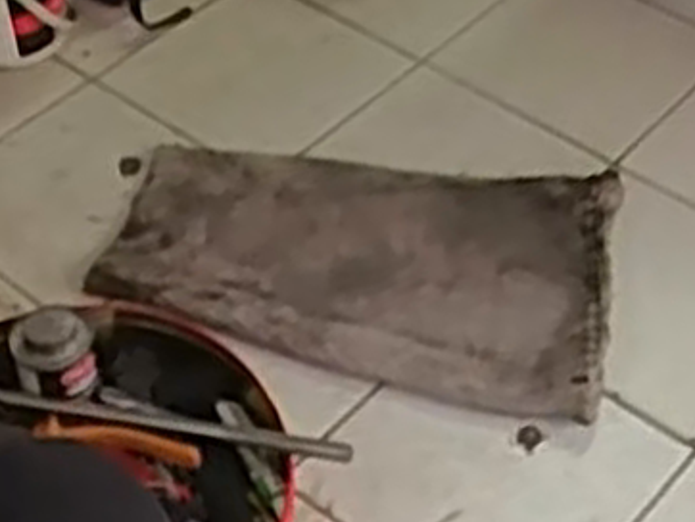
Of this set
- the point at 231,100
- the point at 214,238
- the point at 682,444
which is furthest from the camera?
the point at 231,100

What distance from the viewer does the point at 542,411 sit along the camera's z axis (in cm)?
97.9

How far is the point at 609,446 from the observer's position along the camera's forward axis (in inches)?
38.00

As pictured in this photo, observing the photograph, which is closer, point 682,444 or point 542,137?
point 682,444

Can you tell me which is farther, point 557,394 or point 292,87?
point 292,87

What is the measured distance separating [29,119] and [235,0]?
0.779 ft

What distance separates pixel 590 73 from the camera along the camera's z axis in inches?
48.82

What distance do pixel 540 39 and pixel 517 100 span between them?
0.102 meters

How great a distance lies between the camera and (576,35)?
127.7 centimetres

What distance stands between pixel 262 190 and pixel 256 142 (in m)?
0.062

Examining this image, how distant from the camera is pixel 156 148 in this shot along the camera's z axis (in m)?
1.160

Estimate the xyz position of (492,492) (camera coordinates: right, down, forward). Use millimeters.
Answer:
(95, 152, 948)

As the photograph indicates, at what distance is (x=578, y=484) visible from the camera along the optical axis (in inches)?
37.33

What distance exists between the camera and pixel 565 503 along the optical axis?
940mm

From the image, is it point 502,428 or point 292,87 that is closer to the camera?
point 502,428

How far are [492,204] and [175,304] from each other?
0.840 ft

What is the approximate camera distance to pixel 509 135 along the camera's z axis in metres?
1.147

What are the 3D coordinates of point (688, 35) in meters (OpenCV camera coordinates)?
(0.301, -0.199, 1.274)

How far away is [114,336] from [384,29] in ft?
1.436

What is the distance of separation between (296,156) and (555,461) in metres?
0.346

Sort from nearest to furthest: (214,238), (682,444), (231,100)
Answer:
(682,444) < (214,238) < (231,100)

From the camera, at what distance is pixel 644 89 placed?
4.010 feet

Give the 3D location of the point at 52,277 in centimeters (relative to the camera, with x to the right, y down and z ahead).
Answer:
(-21.4, 1.2, 105.8)
